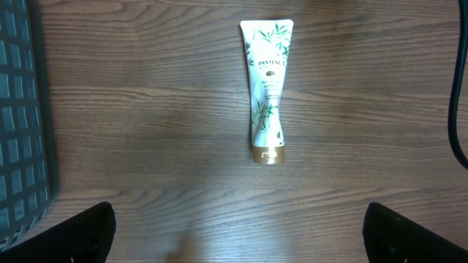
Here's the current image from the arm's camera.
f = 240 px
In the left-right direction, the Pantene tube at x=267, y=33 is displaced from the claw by 48 millimeters right.
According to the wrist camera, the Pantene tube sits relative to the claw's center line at 49 millimeters up.
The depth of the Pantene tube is 344 millimeters.
